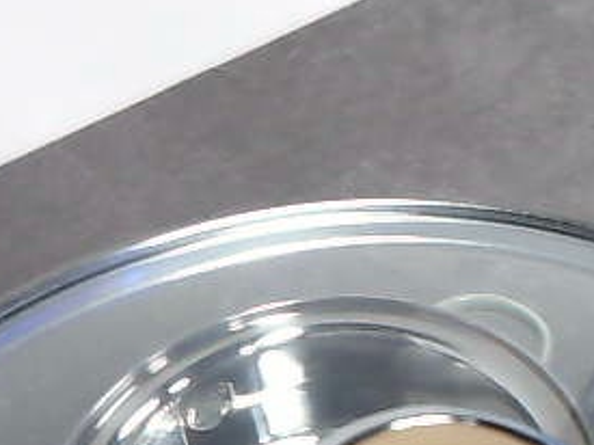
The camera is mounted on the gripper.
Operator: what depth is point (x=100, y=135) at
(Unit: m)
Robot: 0.852
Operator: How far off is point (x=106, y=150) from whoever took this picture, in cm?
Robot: 83.6
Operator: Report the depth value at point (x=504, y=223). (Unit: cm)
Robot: 19.8
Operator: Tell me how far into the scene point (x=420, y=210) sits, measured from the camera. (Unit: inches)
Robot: 7.9
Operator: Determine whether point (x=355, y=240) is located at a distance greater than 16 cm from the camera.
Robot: Yes.
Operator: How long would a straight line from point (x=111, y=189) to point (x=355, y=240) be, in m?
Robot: 0.620
